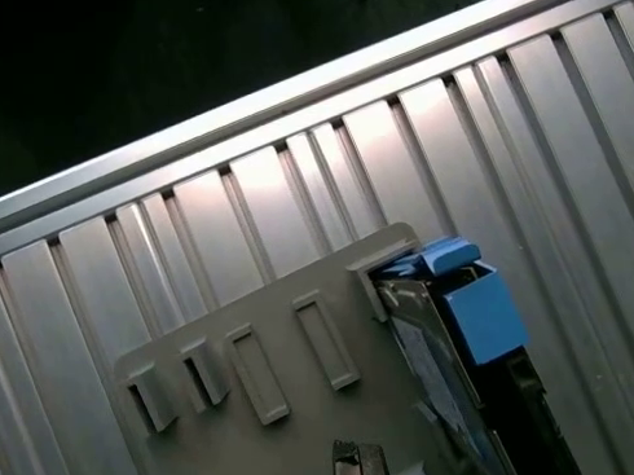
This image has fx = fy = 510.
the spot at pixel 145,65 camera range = 47.4 inches.
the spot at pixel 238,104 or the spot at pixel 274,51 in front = The spot at pixel 238,104.
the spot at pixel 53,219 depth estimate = 13.1 inches.
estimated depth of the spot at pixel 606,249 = 13.0 inches.
